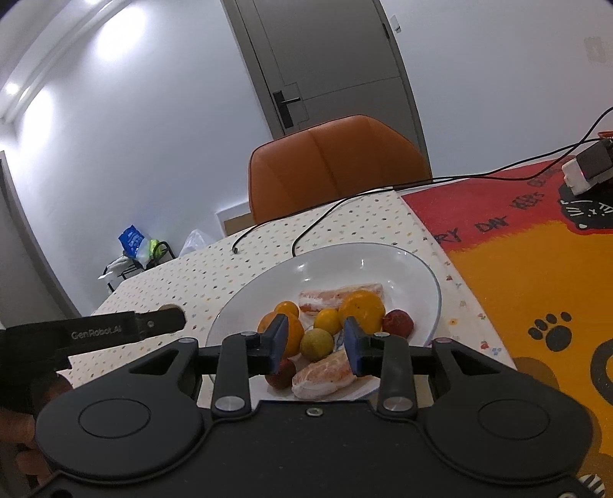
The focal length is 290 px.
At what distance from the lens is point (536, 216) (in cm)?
30.3

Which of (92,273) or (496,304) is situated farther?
(92,273)

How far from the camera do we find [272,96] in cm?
149.3

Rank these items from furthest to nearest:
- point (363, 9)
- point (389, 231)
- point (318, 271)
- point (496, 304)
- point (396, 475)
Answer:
1. point (363, 9)
2. point (389, 231)
3. point (318, 271)
4. point (496, 304)
5. point (396, 475)

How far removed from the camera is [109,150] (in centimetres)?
157.9

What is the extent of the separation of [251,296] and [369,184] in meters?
0.532

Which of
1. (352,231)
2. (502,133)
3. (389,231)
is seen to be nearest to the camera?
(389,231)

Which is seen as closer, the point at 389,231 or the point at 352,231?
the point at 389,231

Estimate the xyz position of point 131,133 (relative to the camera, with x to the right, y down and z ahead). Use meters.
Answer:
(-1.255, -0.820, 1.544)

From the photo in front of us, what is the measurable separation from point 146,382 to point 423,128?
183.4 cm

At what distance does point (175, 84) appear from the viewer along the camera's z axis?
142.5 cm

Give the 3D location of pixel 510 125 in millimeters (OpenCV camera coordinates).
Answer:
(653, -427, 721)

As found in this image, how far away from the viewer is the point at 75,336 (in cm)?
10.0

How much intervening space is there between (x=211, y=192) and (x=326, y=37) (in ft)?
3.991

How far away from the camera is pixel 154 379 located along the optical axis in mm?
61

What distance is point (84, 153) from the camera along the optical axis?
5.126 feet

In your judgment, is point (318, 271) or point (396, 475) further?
point (318, 271)

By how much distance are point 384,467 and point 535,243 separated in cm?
33.5

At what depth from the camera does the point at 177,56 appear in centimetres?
133.6

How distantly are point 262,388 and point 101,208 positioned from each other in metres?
2.313

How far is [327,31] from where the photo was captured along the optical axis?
4.283ft

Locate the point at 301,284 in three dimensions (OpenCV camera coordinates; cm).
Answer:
(-1.5, 3.4, 31.5)

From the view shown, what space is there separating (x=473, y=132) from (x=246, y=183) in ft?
4.377
